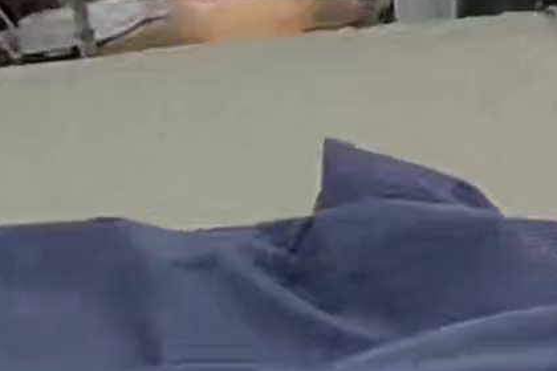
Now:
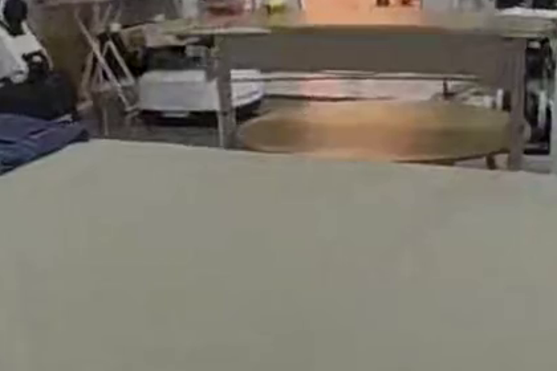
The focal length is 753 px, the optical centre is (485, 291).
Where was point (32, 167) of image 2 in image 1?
out of view
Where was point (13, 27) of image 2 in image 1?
out of view
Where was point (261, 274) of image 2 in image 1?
[62, 156]
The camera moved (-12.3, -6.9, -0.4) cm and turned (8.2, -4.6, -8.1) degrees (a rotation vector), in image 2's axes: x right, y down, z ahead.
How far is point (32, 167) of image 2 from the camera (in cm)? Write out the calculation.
Match in image 1: out of view, so can't triangulate
Estimated depth ≈ 101.0 cm
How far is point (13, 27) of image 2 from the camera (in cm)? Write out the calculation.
Match in image 1: out of view, so can't triangulate
Estimated depth ≈ 324.6 cm
